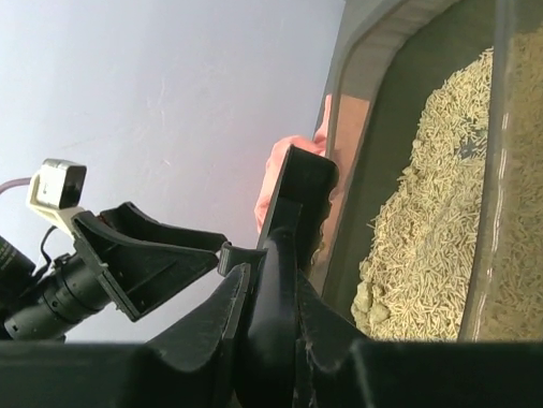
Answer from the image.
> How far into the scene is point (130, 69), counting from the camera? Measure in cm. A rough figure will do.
approximately 79 cm
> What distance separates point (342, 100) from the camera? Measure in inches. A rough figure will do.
approximately 15 in
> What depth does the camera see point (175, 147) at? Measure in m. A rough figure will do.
approximately 0.81 m
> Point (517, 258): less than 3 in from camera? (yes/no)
no
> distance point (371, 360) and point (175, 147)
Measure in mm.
approximately 813 mm
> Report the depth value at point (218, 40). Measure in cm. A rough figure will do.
approximately 83 cm
